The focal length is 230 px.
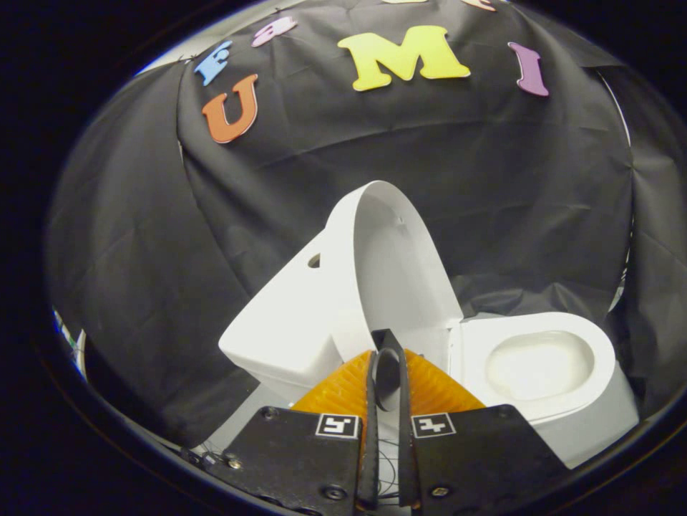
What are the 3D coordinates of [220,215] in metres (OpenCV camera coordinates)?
(-0.577, -0.217, 0.928)

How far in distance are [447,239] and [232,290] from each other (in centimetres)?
102.7

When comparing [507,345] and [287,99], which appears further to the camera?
[287,99]

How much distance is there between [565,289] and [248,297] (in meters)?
1.579

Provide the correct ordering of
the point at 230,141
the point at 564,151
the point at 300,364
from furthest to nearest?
the point at 230,141, the point at 564,151, the point at 300,364

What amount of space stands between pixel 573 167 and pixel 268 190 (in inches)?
47.43

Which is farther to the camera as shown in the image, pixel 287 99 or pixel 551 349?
pixel 287 99

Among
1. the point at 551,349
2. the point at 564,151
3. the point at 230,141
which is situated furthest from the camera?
the point at 230,141

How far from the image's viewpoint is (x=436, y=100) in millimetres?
529

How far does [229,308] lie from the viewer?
1040 mm

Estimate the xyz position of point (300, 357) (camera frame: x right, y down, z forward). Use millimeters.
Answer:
(-34, 82, 152)

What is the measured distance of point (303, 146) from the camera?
2.392ft

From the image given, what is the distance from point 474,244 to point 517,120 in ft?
1.939

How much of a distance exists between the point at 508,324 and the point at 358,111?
0.826 metres

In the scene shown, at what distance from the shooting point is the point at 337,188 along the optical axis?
79.8 centimetres

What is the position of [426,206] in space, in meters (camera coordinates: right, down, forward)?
(0.288, -0.213, 0.759)

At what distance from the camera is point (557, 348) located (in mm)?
302

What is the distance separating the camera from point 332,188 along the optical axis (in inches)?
31.50

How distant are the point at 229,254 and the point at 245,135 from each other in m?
0.616

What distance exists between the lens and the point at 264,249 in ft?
3.330

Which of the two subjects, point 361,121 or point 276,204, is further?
point 276,204

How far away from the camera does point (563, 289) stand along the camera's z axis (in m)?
0.684

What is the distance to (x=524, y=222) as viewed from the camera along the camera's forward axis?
0.677 metres
